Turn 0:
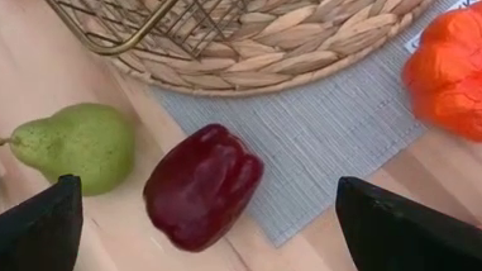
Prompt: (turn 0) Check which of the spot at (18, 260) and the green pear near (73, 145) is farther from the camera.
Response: the green pear near (73, 145)

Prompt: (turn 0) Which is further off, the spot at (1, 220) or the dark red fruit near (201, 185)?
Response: the dark red fruit near (201, 185)

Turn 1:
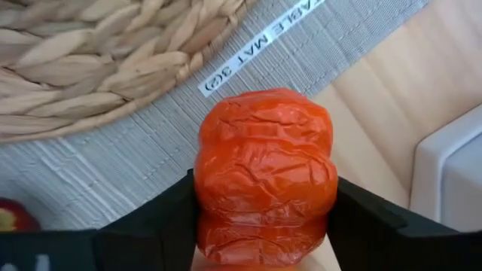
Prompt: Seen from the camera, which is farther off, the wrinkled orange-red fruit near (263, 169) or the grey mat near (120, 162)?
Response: the grey mat

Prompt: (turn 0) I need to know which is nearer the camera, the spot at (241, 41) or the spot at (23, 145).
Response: the spot at (23, 145)

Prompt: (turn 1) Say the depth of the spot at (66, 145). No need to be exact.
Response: around 16 cm

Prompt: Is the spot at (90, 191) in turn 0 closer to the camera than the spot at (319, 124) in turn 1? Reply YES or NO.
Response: NO

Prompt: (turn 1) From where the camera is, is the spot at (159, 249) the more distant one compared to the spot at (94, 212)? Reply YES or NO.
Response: NO

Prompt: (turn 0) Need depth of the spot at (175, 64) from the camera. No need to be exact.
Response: around 33 cm

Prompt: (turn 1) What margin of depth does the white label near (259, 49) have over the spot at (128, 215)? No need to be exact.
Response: around 9 cm

